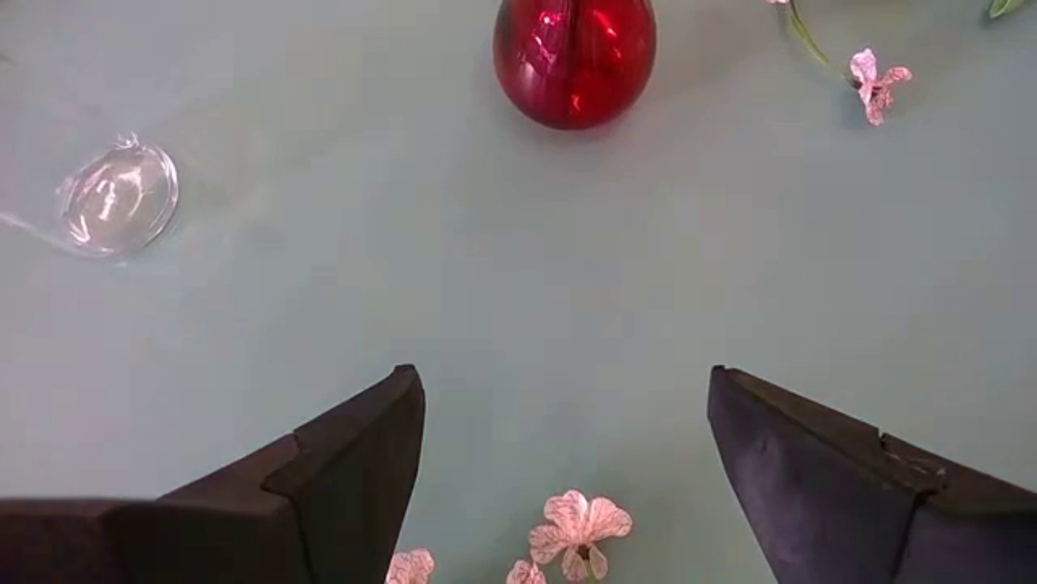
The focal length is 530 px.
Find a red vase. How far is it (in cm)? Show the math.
Position in the image: (574, 59)
Opposite edges: (495, 64), (653, 64)
Span in pixels = 653 - 495 = 158 px
Physical span ≈ 6.7 cm
Depth = focal length × physical span / span in pixels = 530 × 6.7 / 158 = 22.5 cm
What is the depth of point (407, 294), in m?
0.224
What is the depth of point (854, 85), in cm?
23.9
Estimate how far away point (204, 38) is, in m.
0.259
